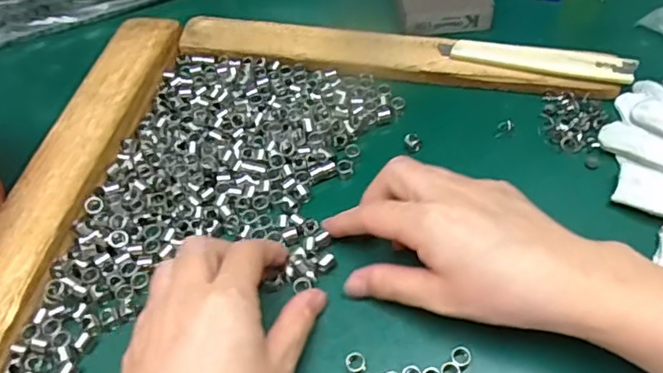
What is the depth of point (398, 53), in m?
0.40
